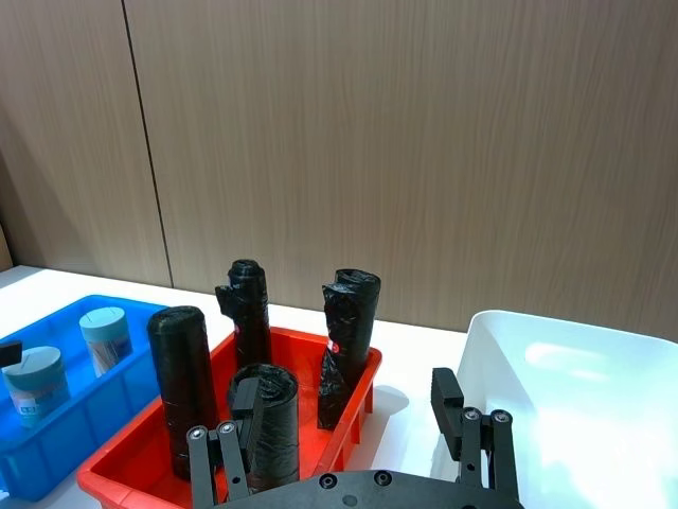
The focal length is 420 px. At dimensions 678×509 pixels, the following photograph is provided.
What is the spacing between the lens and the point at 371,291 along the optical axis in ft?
1.307

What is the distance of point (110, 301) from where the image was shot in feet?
1.828

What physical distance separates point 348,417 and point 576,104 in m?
0.424

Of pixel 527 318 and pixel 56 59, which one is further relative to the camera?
pixel 56 59

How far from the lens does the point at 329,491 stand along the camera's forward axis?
0.326ft

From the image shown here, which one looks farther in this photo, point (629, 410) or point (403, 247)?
point (403, 247)

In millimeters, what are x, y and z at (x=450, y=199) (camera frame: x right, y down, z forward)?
(151, -73, 554)

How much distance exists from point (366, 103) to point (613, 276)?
1.266ft

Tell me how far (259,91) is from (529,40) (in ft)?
1.134

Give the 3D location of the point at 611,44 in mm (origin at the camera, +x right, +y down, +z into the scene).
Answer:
(295, -226, 443)

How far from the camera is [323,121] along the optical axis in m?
0.569

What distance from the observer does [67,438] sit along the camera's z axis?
1.236 ft

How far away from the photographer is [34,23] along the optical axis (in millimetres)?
647

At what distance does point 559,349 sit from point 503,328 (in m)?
0.057

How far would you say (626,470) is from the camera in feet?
1.267

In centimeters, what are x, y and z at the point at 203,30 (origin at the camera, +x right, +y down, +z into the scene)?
(-18.5, -31.2, 57.5)

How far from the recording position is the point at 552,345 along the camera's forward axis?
0.422 m

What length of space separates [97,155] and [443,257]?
1.940ft

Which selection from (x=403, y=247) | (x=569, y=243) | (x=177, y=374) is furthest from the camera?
(x=403, y=247)

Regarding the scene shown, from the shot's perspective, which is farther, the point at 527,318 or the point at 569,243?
the point at 569,243

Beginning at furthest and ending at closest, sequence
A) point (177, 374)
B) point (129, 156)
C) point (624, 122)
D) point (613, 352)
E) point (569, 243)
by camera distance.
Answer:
point (129, 156)
point (569, 243)
point (624, 122)
point (613, 352)
point (177, 374)

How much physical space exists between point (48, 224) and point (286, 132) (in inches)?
21.03

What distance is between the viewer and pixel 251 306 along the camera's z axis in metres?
0.439
